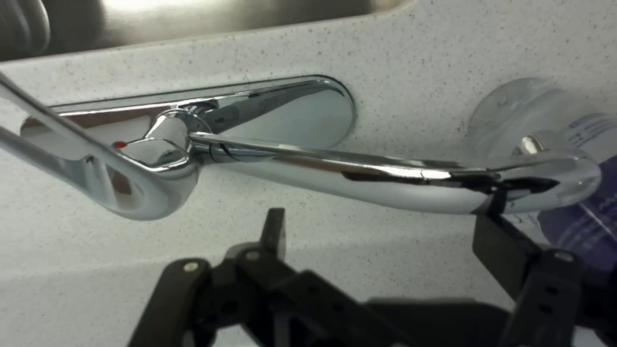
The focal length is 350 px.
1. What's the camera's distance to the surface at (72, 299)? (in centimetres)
33.0 centimetres
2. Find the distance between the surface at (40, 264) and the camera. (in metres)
0.356 metres
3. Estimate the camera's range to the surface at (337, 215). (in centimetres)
33.3 centimetres
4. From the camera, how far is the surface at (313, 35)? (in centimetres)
24.3 centimetres
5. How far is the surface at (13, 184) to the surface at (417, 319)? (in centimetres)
35.6 centimetres
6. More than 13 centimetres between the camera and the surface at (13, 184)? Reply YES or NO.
YES
